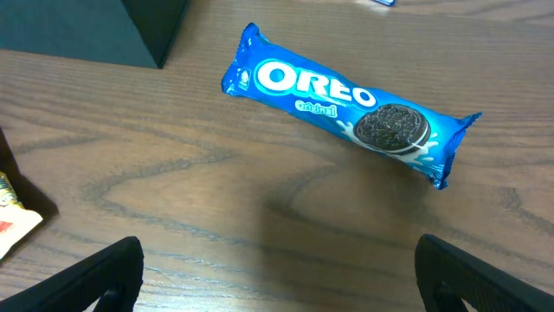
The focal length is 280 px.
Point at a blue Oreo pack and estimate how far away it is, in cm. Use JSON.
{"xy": [347, 103], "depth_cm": 19.2}
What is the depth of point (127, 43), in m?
0.226
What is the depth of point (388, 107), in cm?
18.8
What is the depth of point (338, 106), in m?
0.193
